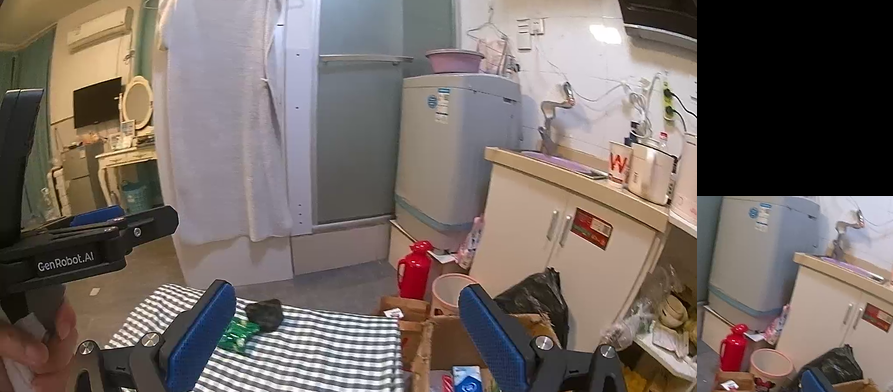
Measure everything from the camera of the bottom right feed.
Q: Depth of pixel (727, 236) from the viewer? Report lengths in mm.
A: 1216 mm from the camera.
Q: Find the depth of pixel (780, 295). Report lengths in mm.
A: The depth is 1248 mm.
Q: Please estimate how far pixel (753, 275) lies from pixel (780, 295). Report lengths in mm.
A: It comes to 196 mm.
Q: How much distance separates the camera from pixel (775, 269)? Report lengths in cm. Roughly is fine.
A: Roughly 114 cm from the viewpoint.
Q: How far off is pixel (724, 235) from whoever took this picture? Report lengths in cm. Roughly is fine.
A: 123 cm or so.
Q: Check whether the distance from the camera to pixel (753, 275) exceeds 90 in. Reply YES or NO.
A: NO
